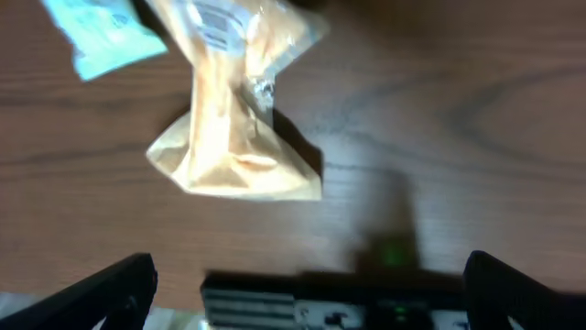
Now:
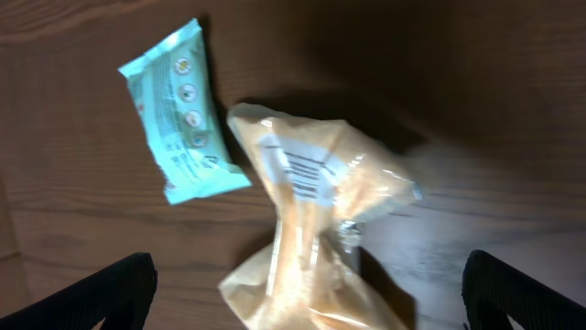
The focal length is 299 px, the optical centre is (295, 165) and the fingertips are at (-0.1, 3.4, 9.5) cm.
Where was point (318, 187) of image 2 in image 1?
[227, 39]
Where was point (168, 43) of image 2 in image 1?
out of view
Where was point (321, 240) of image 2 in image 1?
[236, 96]
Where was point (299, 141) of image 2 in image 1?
out of view
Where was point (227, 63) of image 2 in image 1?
out of view
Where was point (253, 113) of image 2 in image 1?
out of view
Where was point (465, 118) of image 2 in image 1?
out of view
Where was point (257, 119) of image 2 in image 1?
out of view
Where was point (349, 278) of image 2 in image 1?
[262, 129]
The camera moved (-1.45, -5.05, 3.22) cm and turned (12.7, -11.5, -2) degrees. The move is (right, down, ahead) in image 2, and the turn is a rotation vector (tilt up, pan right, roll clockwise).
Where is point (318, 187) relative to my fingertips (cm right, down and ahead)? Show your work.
Same point in image 1: (227, 39)
Lens distortion: small
With the camera's turn undone = (227, 39) rotated by (-12.7, 11.5, 2) degrees = (294, 112)
Disparity in y = 112 - 187 = -75 px
Pixels from centre = 112 - 165 = -53 px
Depth = (focal length × move down - pixels from centre × move ahead) / disparity = (299 × (-5.05) - (-53) × 3.22) / (-75) = (-1509.95 - (-170.66)) / (-75) = -1339.29 / (-75) = 17.9 cm
Right of the camera = (x - centre x) × depth / focal length = (318 - 295) × 17.9 / 299 = 1.4 cm
Down from the camera = (y - centre y) × depth / focal length = (187 - 165) × 17.9 / 299 = 1.3 cm
From the fingertips = (right, down, depth) - fingertips = (1.4, 1.3, 17.9) - (-0.1, 3.4, 9.5) = (1.5, -2.1, 8.4) cm
If I closed now, would that point be between the fingertips? no
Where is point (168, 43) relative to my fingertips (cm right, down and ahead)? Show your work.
Same point in image 1: out of view, so can't triangulate
Estimated depth ≈ 23.0 cm
Right of the camera = (x - centre x) × depth / focal length = (168 - 295) × 23.0 / 299 = -9.8 cm
Down from the camera = (y - centre y) × depth / focal length = (43 - 165) × 23.0 / 299 = -9.4 cm
From the fingertips = (right, down, depth) - fingertips = (-9.8, -9.4, 23.0) - (-0.1, 3.4, 9.5) = (-9.7, -12.8, 13.5) cm
If I closed now, would that point be between the fingertips? no
